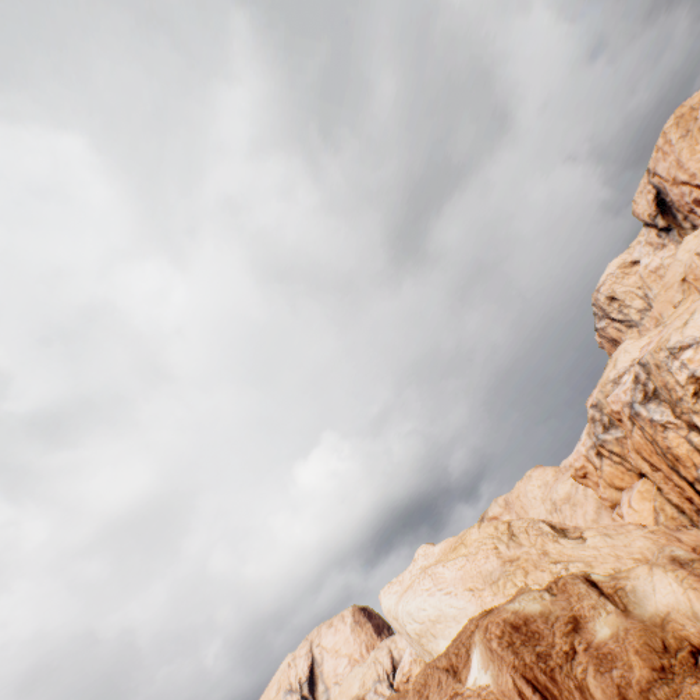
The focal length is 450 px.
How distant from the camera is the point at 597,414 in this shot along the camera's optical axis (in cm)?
5562

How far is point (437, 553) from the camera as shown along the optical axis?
3747cm

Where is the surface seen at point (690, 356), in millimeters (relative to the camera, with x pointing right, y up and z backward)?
(28016, -594, -34572)

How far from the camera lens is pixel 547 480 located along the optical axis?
235 ft

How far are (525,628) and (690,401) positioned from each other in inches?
1003

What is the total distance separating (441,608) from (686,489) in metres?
26.2

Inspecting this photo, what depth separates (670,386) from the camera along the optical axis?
3635 centimetres

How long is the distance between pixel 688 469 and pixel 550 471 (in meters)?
38.3

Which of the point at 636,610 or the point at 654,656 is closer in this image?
the point at 654,656

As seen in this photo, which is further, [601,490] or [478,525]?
[601,490]

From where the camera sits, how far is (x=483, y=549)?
105ft

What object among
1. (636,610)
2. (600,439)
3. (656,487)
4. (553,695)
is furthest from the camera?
(600,439)

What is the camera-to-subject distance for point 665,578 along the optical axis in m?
21.9

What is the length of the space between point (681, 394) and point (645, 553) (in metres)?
14.9

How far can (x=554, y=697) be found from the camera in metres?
18.2

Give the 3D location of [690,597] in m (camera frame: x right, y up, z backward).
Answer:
(16.85, -12.18, -20.76)

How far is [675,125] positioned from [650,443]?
2565 inches

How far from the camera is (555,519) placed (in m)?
65.2

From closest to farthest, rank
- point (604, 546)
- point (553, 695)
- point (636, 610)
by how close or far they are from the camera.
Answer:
1. point (553, 695)
2. point (636, 610)
3. point (604, 546)

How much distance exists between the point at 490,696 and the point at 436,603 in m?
13.3

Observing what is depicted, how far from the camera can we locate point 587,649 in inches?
777

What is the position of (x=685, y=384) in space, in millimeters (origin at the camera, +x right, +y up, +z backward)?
(27799, -2893, -34894)

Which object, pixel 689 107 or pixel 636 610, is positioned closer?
pixel 636 610
